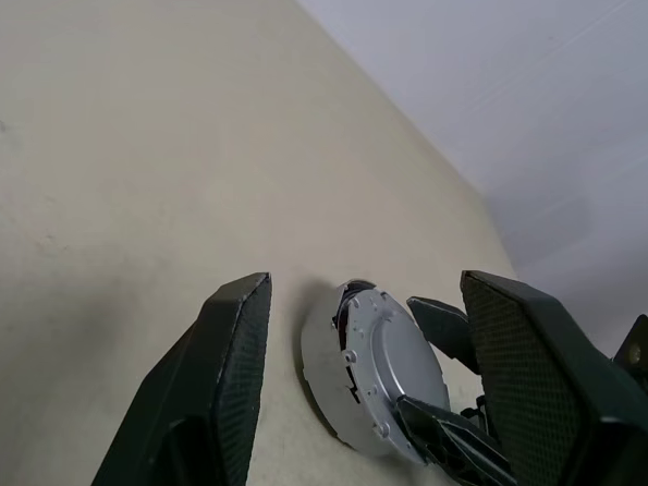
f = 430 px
In camera coordinates, the housing at column 325, row 365 has a depth of 19 cm.
The scene depth at point column 354, row 323 is 20 cm.
In camera coordinates, point column 12, row 228 has a depth of 13 cm.
Point column 340, row 349 sits 19 cm from the camera.
Measured from the camera, the closer of point column 258, row 46 and point column 254, row 411 is point column 254, row 411.
In the comparison between point column 488, row 344 and point column 278, row 59, the closer to the camera is point column 488, row 344.
As the crow flies, point column 340, row 349 to the housing at column 325, row 365 is 1 cm.
